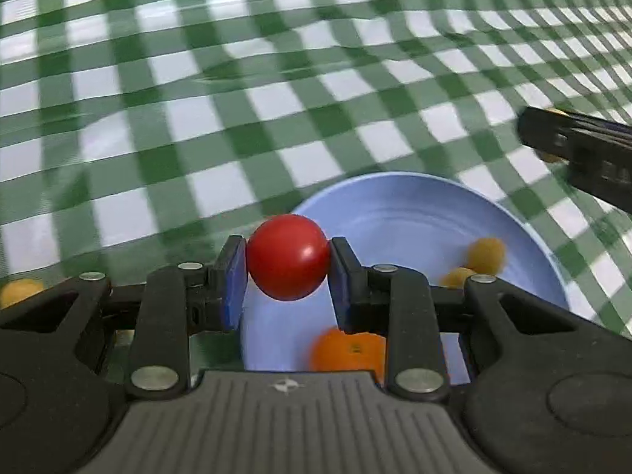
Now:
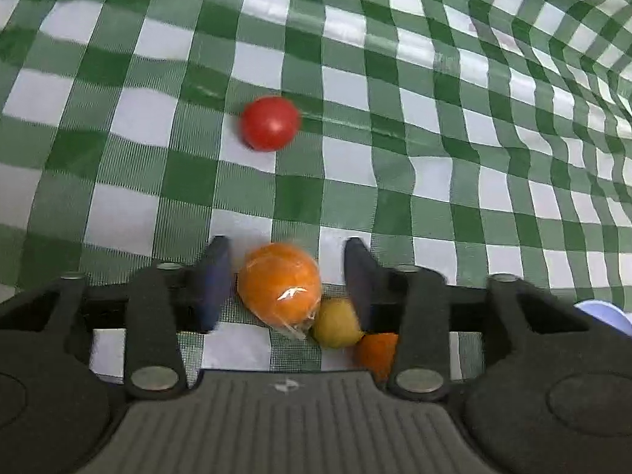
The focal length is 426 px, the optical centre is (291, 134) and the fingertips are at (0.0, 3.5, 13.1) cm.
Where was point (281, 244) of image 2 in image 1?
out of view
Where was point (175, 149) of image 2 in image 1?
out of view
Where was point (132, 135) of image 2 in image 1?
out of view
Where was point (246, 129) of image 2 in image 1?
out of view
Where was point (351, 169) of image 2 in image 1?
[22, 166]
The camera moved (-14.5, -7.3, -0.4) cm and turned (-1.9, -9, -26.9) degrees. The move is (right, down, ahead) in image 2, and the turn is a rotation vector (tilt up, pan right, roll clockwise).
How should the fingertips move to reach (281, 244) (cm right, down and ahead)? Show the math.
Same point in image 1: out of view, so can't triangulate
Depth ≈ 18.0 cm
Right of the camera ≈ -0.4 cm
Down from the camera ≈ 4.8 cm
Offset = (right, down, depth) - fingertips = (-0.4, 4.8, 18.0) - (0.0, 3.5, 13.1) = (-0.4, 1.3, 4.9) cm
Between the fingers? no
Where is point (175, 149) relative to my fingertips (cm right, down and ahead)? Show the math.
Same point in image 1: out of view, so can't triangulate
Depth ≈ 20.3 cm
Right of the camera ≈ -5.7 cm
Down from the camera ≈ 0.7 cm
Offset = (right, down, depth) - fingertips = (-5.7, 0.7, 20.3) - (0.0, 3.5, 13.1) = (-5.7, -2.8, 7.2) cm
Between the fingers? no
